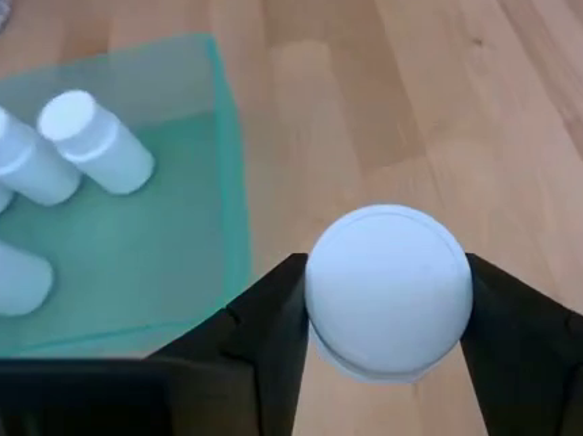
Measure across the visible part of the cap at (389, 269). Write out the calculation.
Actual span ≈ 3.7 cm
Edge pixels: (389, 206), (389, 381)
Span in pixels = 381 − 206 = 175 px
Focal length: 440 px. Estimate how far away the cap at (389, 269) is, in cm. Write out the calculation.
Distance from the camera = focal length × actual span ÷ span in pixels = 440 × 3.7 ÷ 175 = 9.3 cm
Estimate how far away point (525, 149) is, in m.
0.29
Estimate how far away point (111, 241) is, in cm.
29.9
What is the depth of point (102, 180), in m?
0.29
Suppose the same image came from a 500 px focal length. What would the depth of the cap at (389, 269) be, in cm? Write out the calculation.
Distance from the camera = focal length × actual span ÷ span in pixels = 500 × 3.7 ÷ 175 = 10.6 cm
